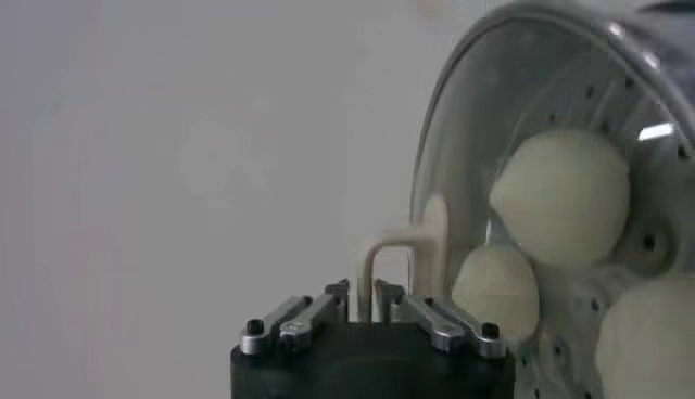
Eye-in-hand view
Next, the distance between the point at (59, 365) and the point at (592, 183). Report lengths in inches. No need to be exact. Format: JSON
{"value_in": 25}
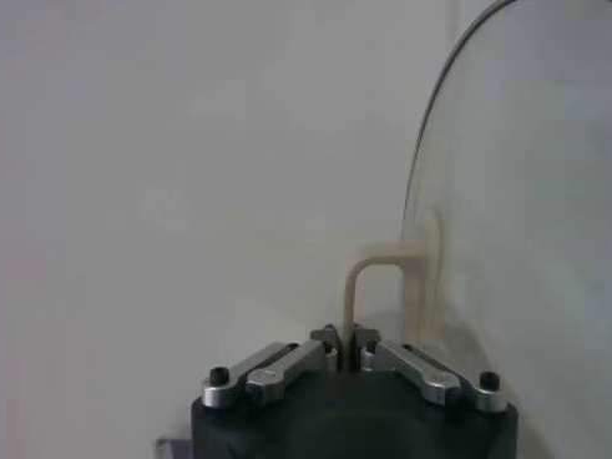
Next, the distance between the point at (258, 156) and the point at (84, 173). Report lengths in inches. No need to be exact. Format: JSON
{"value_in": 9}
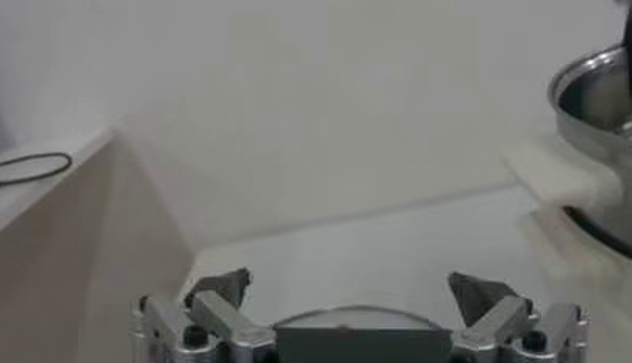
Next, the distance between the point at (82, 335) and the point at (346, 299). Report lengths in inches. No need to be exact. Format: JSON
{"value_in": 20}
